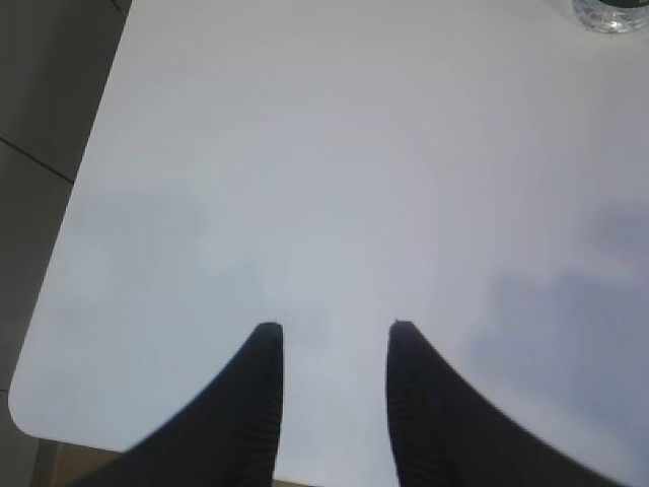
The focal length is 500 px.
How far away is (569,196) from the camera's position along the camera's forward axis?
31.1cm

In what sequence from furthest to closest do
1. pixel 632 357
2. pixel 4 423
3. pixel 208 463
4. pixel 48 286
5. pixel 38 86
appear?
1. pixel 38 86
2. pixel 4 423
3. pixel 48 286
4. pixel 632 357
5. pixel 208 463

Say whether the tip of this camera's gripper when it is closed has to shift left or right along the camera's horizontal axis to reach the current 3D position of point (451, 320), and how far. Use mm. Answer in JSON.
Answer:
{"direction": "right", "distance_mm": 74}

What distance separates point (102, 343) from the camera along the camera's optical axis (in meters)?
0.34

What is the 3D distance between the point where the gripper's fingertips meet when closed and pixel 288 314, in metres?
0.20

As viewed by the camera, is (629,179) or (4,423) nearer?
(629,179)

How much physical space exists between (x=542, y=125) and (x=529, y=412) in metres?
0.18

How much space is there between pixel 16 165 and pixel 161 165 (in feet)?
1.59

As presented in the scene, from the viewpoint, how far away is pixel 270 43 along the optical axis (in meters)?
0.40

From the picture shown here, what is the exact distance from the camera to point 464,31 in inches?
14.40

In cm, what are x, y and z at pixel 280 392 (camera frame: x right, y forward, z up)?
(-1.0, 11.3, -3.7)

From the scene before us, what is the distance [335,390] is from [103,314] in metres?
0.17

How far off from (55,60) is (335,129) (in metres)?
0.70

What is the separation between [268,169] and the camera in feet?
1.17

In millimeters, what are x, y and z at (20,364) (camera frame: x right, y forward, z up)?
(-209, 345, -94)

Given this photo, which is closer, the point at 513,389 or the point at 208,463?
the point at 208,463

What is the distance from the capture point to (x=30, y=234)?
752 millimetres

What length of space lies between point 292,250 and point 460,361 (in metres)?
0.13

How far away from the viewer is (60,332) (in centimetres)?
34.7

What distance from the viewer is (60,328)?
13.68 inches

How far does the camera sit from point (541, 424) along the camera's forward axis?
0.27m

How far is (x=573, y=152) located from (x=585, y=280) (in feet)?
0.27

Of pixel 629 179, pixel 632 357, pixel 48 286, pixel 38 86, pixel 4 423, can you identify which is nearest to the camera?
pixel 632 357

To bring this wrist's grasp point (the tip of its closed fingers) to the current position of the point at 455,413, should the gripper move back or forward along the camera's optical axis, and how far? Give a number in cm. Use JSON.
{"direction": "back", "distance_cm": 4.1}

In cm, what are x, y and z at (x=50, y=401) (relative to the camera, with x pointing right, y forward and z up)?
(-18.1, 33.2, -11.4)

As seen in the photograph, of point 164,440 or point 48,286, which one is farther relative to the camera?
point 48,286

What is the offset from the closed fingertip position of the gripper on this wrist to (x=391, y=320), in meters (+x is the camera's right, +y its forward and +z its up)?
(0.039, 0.185, -0.025)
